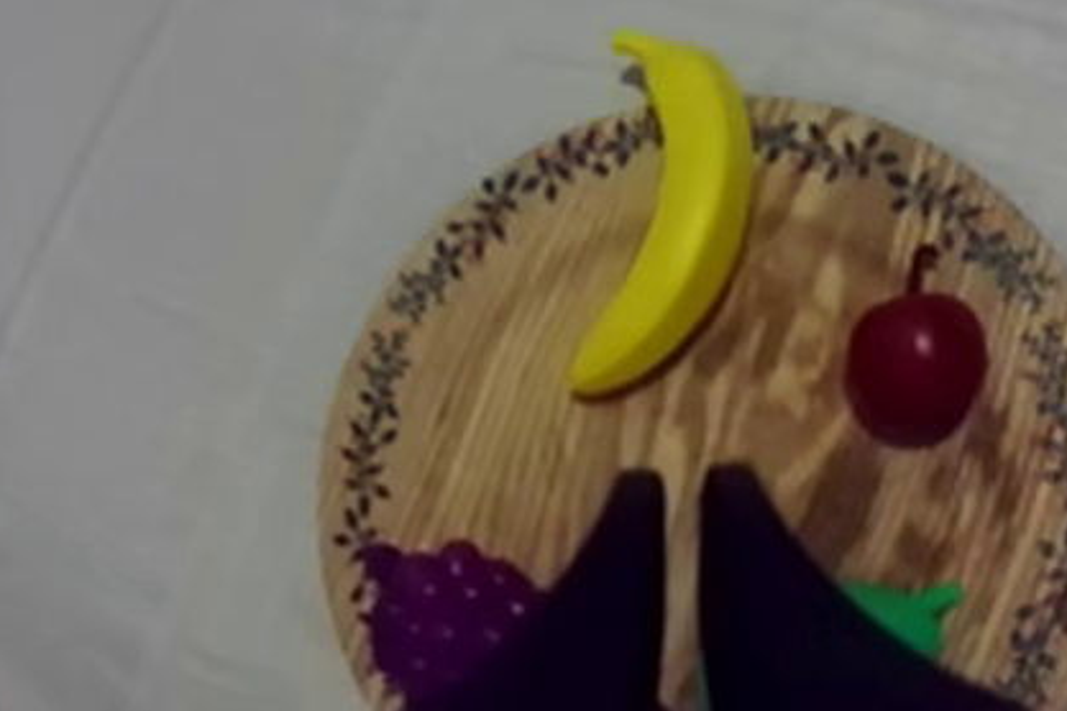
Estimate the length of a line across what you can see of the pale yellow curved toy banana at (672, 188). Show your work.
True size ≈ 13.8 cm
Endpoints: (649, 371), (691, 46)
Size in pixels = sqrt((691 - 649)^2 + (371 - 46)^2) = 328 px
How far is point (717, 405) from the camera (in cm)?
39.4
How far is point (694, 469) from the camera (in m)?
0.39
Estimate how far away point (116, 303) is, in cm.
48.9
